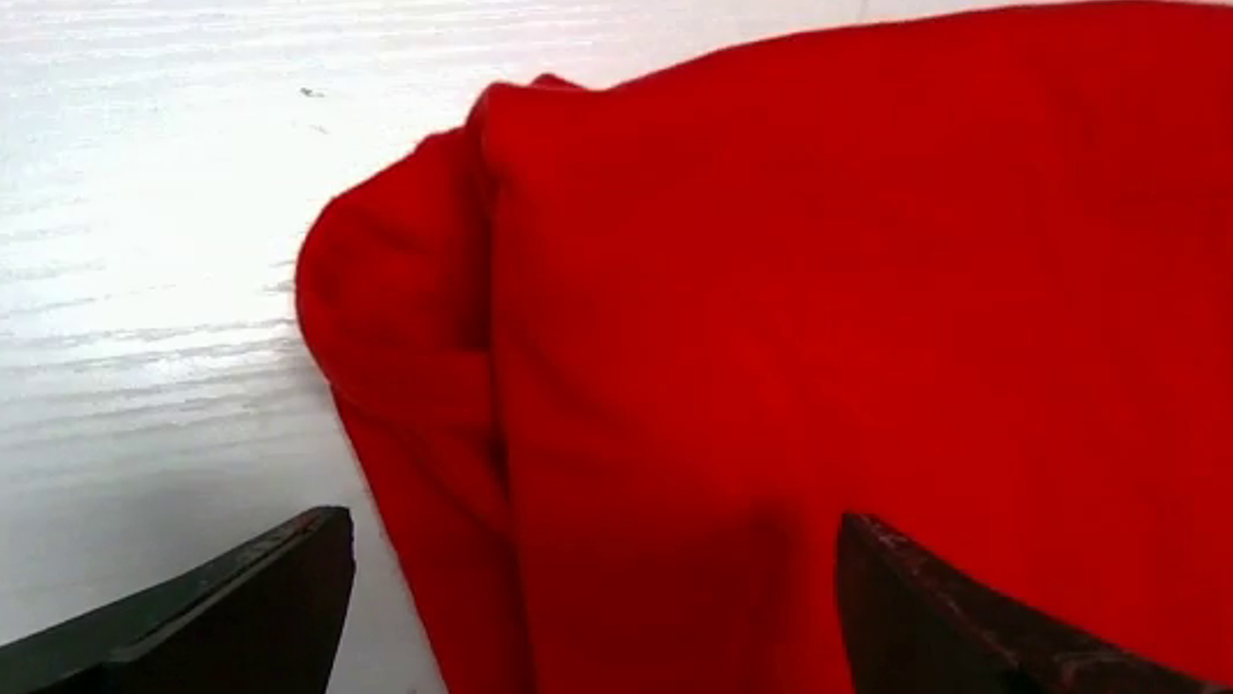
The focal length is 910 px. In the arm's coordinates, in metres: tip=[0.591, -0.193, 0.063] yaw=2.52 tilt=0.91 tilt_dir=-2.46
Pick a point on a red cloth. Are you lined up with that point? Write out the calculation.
Red cloth: at (1012, 283)
Spot straight below the gripper: (567, 522)
Gap right in the picture ≈ 0.096 m
Gap up in the picture ≈ 0.047 m
Picture right, in the arm's axes = (cos(yaw), sin(yaw)) = (cos(2.52), sin(2.52)) = (-0.813, 0.582)
Picture up, in the arm's axes = (-sin(yaw), cos(yaw)) = (-0.582, -0.813)
Move = gap right × picture right + gap up × picture up = 0.096 × (-0.813, 0.582) + 0.047 × (-0.582, -0.813) = (-0.105, 0.018) m
Goal = tip + move = (0.591, -0.193) + (-0.105, 0.018) = (0.486, -0.175) m
Length of the move = √((-0.105)² + 0.018²) = 0.107 m
Lined up (within 0.02 m)? 0.107 ≥ 0.02, so no
